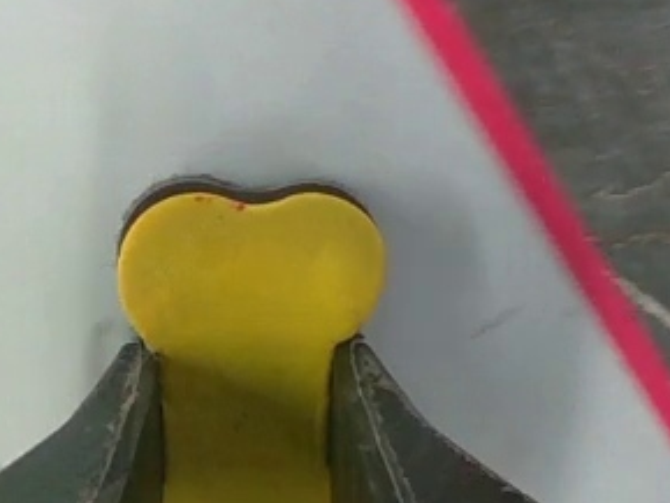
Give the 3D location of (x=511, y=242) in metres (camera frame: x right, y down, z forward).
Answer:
(0.028, -0.001, 0.164)

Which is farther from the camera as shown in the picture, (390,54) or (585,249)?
(585,249)

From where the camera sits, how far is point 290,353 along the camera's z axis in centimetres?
14.0

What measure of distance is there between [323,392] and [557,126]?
0.153 metres

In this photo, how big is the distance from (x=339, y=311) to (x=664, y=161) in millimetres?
153

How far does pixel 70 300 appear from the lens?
0.150m

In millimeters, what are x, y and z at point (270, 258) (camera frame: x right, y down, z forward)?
(-9, 1, 137)

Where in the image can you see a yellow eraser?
(251, 260)

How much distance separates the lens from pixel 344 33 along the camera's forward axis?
14.9 cm

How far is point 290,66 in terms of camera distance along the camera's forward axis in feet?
0.487

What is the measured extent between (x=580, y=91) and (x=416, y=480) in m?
0.199

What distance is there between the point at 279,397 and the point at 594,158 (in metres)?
0.154

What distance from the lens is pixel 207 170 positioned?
150mm

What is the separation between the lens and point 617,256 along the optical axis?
0.259 m

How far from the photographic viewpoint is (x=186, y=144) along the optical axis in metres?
0.148

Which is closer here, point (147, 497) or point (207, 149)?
point (147, 497)

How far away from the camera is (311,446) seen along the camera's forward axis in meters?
0.143
